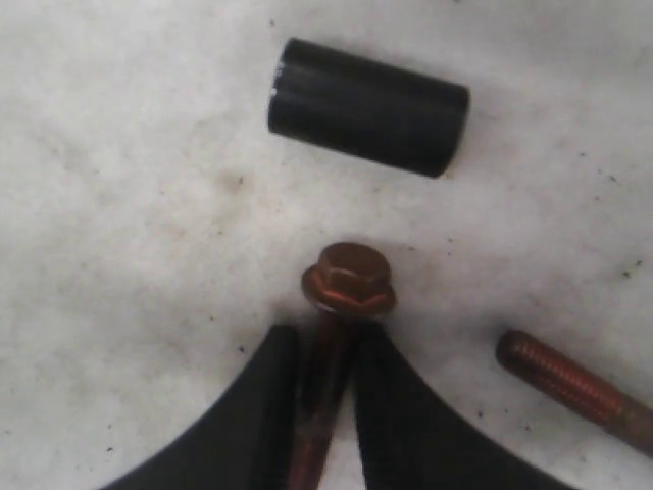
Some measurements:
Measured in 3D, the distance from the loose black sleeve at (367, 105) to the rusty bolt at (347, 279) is 3.5 cm.
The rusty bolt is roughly 1.9 cm across.
